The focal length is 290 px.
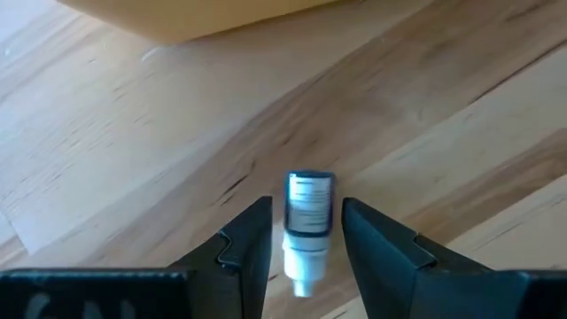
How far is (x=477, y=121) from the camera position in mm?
115

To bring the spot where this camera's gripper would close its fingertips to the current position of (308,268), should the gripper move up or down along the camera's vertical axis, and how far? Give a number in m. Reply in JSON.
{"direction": "down", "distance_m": 0.021}

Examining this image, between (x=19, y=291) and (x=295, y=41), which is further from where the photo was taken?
(x=295, y=41)

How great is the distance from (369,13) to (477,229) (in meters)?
0.098

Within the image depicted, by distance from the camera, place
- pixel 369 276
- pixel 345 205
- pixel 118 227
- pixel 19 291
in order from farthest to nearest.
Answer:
1. pixel 118 227
2. pixel 345 205
3. pixel 369 276
4. pixel 19 291

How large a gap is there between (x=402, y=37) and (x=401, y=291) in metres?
0.098

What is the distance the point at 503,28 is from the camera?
0.374 feet

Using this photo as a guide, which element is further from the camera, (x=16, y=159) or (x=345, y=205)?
(x=16, y=159)

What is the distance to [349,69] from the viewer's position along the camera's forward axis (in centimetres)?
11.7

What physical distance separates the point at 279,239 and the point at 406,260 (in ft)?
0.214

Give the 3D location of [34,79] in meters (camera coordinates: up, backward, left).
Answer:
(0.036, -0.124, 0.110)

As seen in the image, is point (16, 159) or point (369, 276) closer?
point (369, 276)

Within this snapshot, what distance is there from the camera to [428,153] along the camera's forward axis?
0.116m

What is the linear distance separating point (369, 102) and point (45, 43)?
142mm

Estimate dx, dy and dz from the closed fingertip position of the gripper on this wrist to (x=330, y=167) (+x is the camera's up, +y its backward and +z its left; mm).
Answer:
(17, -9, -9)

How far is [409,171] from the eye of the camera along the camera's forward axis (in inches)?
4.61

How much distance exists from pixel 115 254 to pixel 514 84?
0.593 ft

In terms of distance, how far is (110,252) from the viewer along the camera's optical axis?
0.405 feet

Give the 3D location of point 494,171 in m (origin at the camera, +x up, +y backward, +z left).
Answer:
(-0.004, -0.115, -0.085)

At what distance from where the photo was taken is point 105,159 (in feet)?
0.403

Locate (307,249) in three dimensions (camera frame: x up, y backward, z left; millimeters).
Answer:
(-33, -107, -8)

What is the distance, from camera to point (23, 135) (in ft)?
0.409

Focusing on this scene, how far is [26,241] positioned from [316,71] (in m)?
0.146

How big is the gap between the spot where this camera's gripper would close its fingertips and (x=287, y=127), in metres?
0.036

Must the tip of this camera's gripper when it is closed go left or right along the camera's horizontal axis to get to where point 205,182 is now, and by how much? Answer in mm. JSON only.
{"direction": "left", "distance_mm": 44}

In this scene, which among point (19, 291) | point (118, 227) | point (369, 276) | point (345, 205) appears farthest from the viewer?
point (118, 227)

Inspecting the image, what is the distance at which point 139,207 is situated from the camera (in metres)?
0.123
